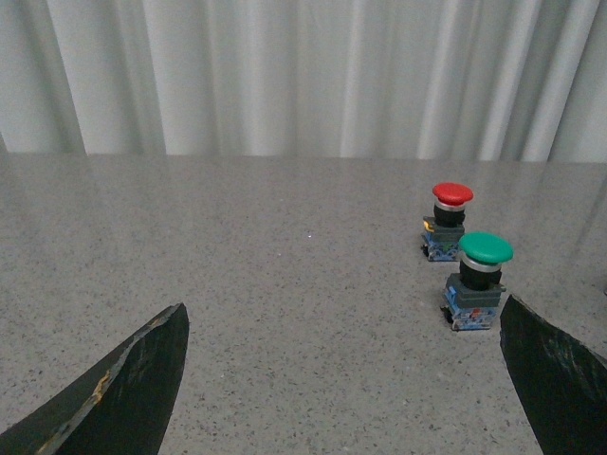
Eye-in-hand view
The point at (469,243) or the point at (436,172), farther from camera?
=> the point at (436,172)
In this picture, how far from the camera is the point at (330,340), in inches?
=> about 11.5 inches
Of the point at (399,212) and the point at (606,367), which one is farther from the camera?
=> the point at (399,212)
